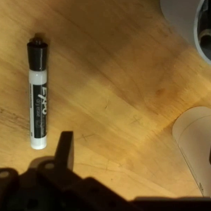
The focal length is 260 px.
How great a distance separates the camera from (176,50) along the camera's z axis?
27.3cm

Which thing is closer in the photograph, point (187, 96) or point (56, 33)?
point (56, 33)

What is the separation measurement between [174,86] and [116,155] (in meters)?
0.115

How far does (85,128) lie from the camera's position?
299mm

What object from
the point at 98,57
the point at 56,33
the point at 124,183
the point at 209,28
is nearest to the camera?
the point at 209,28

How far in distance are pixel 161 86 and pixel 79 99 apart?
0.306 ft

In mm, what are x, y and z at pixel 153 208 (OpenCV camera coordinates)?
(17, 36, 91)

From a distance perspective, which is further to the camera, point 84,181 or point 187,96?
point 187,96

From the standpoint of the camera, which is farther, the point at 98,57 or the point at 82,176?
the point at 82,176

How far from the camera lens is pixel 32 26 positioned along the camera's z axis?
227mm

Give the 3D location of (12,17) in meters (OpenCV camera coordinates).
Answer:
(-0.080, -0.077, 0.219)

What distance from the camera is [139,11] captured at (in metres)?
0.242

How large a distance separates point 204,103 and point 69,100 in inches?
6.56

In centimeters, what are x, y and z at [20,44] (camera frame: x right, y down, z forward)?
(-7.8, -5.6, 23.2)

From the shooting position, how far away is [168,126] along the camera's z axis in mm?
328

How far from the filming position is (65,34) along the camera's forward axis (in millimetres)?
237

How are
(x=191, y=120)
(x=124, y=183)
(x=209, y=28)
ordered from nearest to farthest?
(x=209, y=28)
(x=191, y=120)
(x=124, y=183)

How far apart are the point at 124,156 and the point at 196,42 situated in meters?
0.199

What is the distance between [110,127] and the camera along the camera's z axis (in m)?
0.308

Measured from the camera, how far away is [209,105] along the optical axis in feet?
1.067

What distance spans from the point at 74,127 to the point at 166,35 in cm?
14.1

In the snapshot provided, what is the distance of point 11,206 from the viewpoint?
0.333 feet

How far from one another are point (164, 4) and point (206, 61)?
7.4 cm
